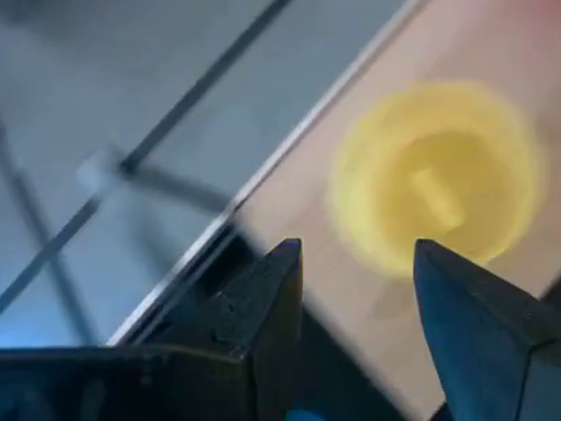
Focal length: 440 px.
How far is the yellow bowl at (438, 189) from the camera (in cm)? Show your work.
Physical span ≈ 14.6 cm
Edges: (329, 196), (543, 158)
Span in the image = √((543 − 329)² + (196 − 158)²) = 217 px
Depth = focal length × physical span ÷ span in the image = 440 × 14.6 ÷ 217 = 29.6 cm
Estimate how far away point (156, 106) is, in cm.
162.6
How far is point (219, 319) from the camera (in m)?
0.065
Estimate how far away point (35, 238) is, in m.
1.659
